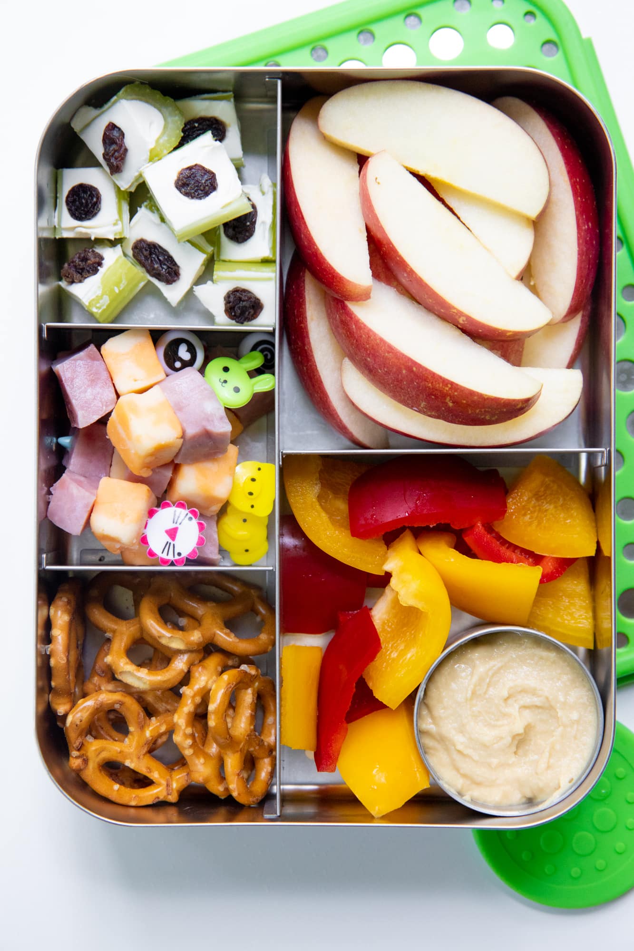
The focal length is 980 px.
Give me the range from the camera to the red bell pepper piece seen at 342,682. In cm, please.
=> 27 cm
Give me the range from the camera to the apple slice seen at 468,435. In cm, please.
=> 27 cm
Give me the range from the camera to the salted pretzel seen at 66,649. In cm, please.
=> 27 cm
Give me the range from the camera to the yellow bell pepper piece seen at 407,624. In cm, please.
=> 28 cm
Give me the range from the camera to the point at 17,460. In cm, please.
=> 30 cm
Give me the range from the camera to the stainless steel bento lunch box seen at 309,427. In cm, please.
=> 29 cm
